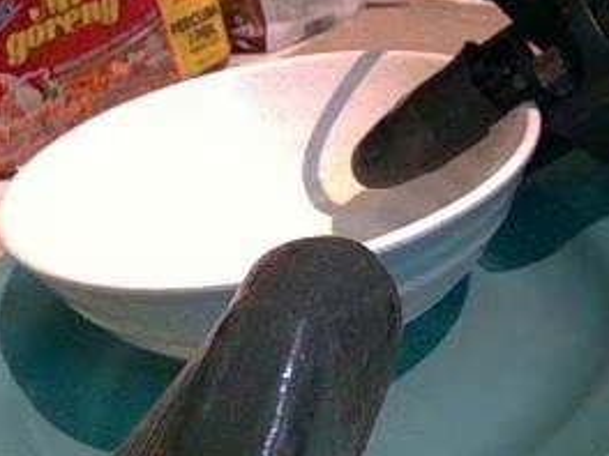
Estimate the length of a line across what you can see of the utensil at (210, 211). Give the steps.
True size ≈ 13.9 cm
Endpoints: (6, 245), (527, 159)
Size in the image = sqrt((527 - 6)^2 + (245 - 159)^2) = 528 px
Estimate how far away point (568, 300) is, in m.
0.28
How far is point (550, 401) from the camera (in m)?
0.24
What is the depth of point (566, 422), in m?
0.23
